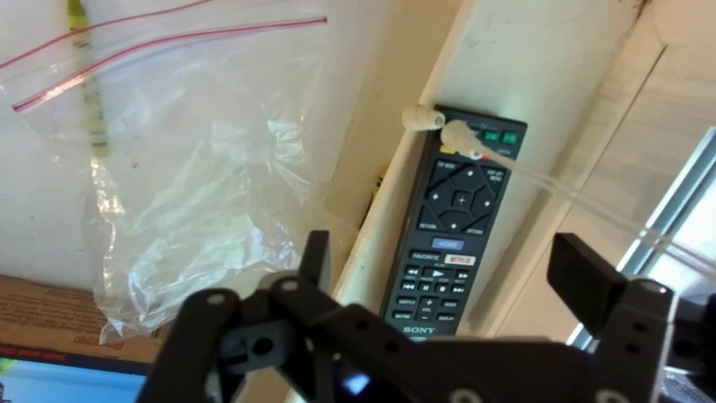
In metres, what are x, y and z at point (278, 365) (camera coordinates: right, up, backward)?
(-0.023, -0.046, -0.116)

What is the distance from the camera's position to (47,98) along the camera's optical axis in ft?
0.722

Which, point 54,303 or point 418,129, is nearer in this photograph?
point 418,129

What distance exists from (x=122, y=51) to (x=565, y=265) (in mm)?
236

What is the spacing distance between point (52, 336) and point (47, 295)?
0.120ft

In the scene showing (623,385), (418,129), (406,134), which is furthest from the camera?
(406,134)

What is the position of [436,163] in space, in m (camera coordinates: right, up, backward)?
(0.034, 0.018, -0.185)

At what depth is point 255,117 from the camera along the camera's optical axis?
0.246 metres

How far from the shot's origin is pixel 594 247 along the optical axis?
195mm

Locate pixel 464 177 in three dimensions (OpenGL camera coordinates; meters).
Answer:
(0.048, 0.012, -0.190)

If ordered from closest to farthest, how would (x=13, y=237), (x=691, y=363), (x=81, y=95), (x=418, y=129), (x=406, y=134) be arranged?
1. (x=691, y=363)
2. (x=418, y=129)
3. (x=406, y=134)
4. (x=81, y=95)
5. (x=13, y=237)

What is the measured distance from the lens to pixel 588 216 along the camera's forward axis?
7.93 inches

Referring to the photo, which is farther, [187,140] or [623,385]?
[187,140]

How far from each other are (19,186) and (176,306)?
0.398 feet

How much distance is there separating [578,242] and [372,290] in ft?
0.370

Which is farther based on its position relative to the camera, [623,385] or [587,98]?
[587,98]

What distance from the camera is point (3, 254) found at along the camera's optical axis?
24.6 cm

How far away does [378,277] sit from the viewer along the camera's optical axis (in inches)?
8.79

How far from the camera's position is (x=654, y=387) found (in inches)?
2.83

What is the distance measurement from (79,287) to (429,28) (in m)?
0.274

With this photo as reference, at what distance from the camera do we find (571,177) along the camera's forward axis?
0.213 m

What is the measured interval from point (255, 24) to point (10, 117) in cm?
14.0

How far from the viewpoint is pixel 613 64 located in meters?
0.205
